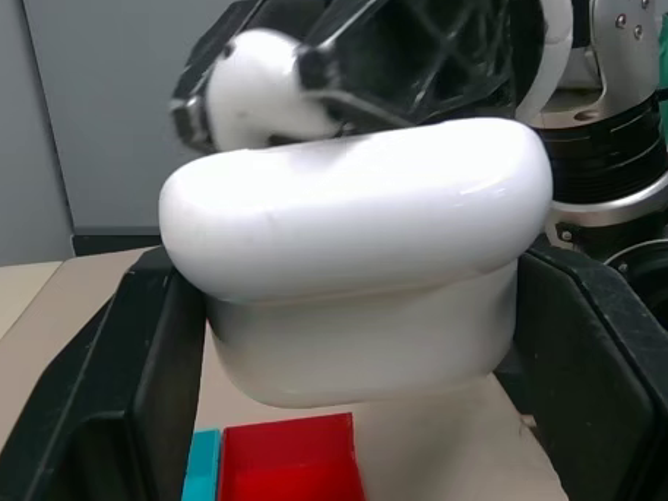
- pixel (499,437) observed depth: 0.336 meters.
- dist pixel (532,319) to pixel (383,268): 0.028 meters.
- Euclidean pixel (75,384)–pixel (509,465): 0.297 meters.
- spatial distance pixel (499,437) to pixel (297,124): 0.306 meters.
- camera depth of pixel (532,319): 0.088 meters.
- depth reading for pixel (383,268): 0.073 meters.
- pixel (274,450) behind pixel (297,124) (depth): 0.242 meters.
